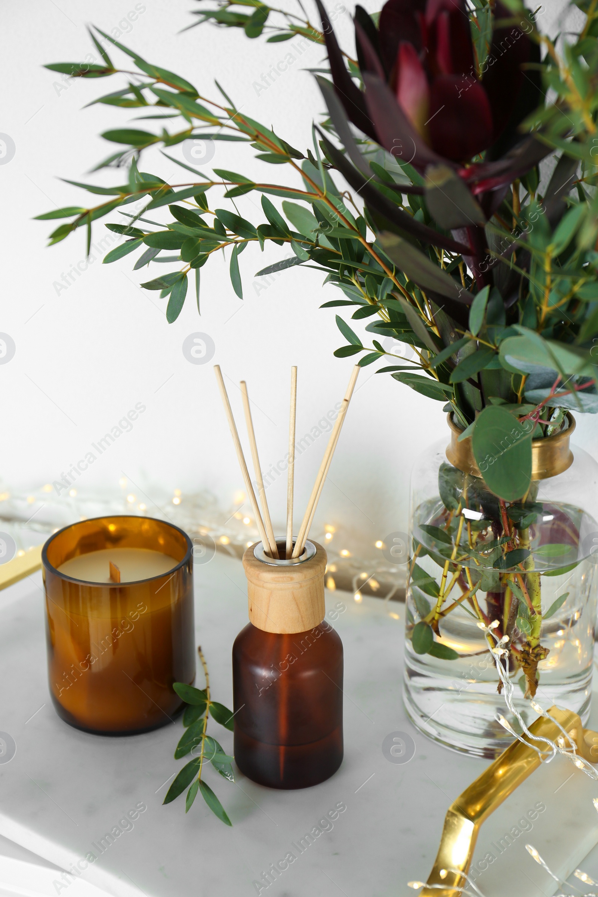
Any idea how wide the wooden diffuser cap is? The real-world width of the wooden diffuser cap is close to 3.9 cm.
I need the width of the reed diffuser bottle at 286,633. The width across the reed diffuser bottle at 286,633 works out to 4.9 cm.
Guess how far the wooden diffuser cap is from the lens. By my estimate, the wooden diffuser cap is 60.5 cm from the camera.
Work out how long the candle wax is. Tip to tip, the candle wax measures about 7.2 cm.
What depth does the camera see the gold metal decor piece at 542,452 at? The distance between the lens and the gold metal decor piece at 542,452 is 59.3 cm.
How far does the gold metal decor piece at 542,452 extend at its longest? The physical length of the gold metal decor piece at 542,452 comes to roughly 6.4 cm.
I'm curious how long the reed diffuser bottle at 286,633 is. The span of the reed diffuser bottle at 286,633 along its longest direction is 22.1 cm.
